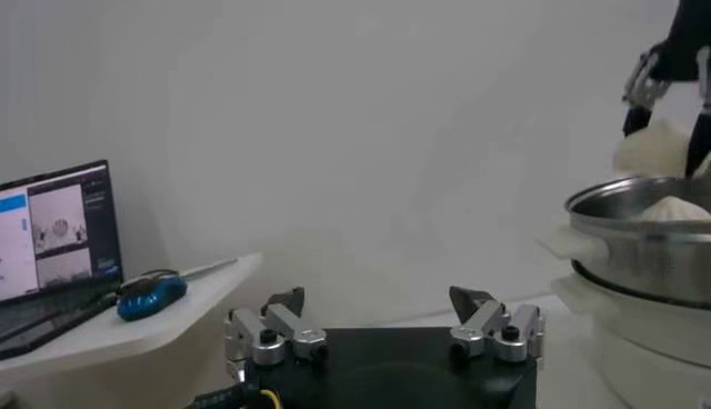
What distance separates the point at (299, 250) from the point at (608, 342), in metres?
0.535
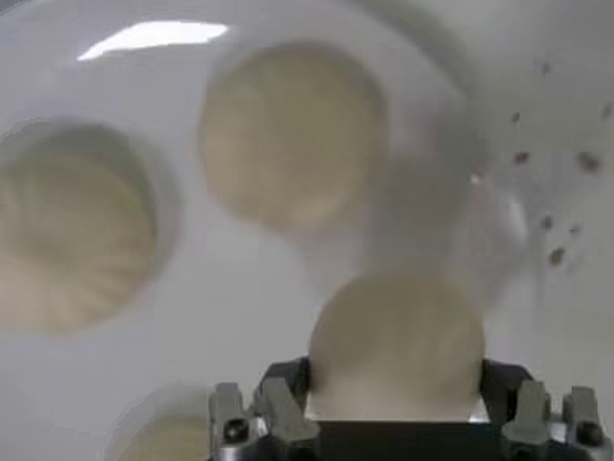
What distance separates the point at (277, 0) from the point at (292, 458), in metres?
0.187
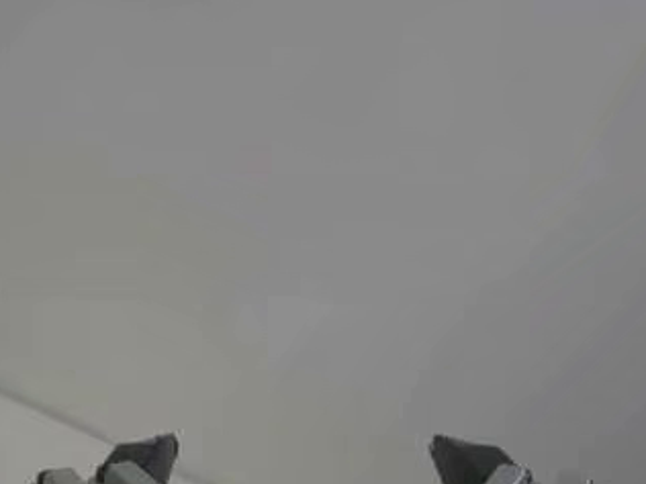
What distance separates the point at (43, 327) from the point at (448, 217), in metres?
0.391
